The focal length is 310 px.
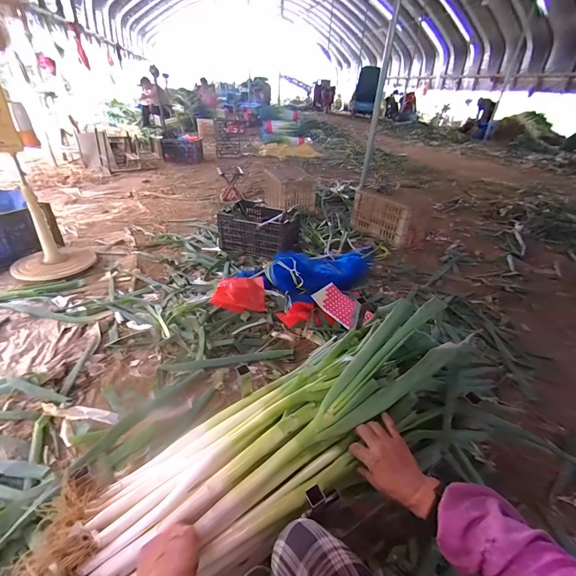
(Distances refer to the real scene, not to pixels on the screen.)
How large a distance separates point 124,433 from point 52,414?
248 millimetres

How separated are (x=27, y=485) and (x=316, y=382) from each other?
83.8 cm

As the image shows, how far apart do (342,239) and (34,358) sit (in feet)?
6.087

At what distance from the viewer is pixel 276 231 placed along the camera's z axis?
180.1 cm

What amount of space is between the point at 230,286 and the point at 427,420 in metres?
1.065

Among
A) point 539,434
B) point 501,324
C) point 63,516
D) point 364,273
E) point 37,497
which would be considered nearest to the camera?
point 63,516

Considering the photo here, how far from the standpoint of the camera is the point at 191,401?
1.071 metres

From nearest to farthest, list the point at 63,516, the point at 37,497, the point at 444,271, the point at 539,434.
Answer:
1. the point at 63,516
2. the point at 37,497
3. the point at 539,434
4. the point at 444,271

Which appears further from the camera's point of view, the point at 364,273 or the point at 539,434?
the point at 364,273

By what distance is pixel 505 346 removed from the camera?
1.443 meters

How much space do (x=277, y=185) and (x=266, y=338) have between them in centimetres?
148.0

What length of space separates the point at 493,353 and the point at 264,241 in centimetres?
132.1

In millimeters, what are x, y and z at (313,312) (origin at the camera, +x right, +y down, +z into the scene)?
(125, 119, 1485)

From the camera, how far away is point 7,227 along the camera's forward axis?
1648mm

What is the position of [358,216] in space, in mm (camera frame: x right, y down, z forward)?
(547, -553, 2363)

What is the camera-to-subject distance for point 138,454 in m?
0.920

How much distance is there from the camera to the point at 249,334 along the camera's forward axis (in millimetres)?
1364

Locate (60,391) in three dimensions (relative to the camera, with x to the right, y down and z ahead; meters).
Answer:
(-0.787, 0.358, 1.071)

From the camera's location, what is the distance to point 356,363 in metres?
0.605

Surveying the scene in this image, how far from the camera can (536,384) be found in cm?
130.2

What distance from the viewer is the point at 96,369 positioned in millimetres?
1175

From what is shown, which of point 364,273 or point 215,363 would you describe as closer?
point 215,363

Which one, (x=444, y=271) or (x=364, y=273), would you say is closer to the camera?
(x=364, y=273)
